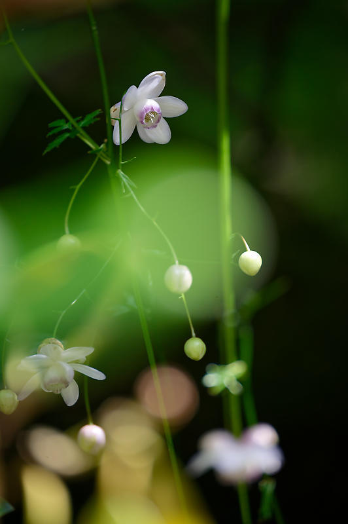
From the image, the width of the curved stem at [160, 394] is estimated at 2 mm.
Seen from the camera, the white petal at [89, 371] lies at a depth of 260 mm.
